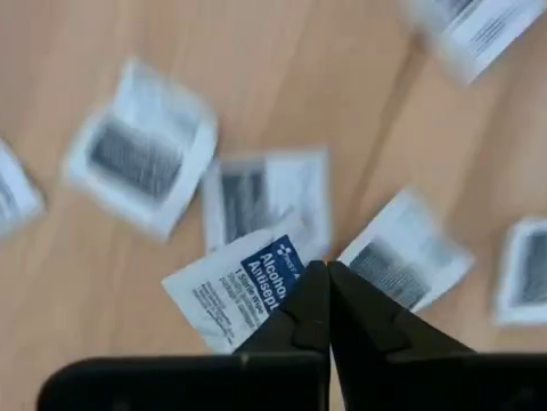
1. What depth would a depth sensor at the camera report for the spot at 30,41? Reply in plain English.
Roughly 14.8 centimeters.
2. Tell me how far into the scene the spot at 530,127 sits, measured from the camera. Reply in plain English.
The spot at 530,127 sits about 16.6 centimeters away.
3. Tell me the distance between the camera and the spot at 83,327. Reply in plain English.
That's 15.7 centimeters.
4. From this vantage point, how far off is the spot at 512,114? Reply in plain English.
It's about 16.5 centimeters away.
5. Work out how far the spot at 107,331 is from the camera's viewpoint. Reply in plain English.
It's 15.8 centimeters away.
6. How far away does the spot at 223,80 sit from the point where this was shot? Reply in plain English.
That's 15.5 centimeters.
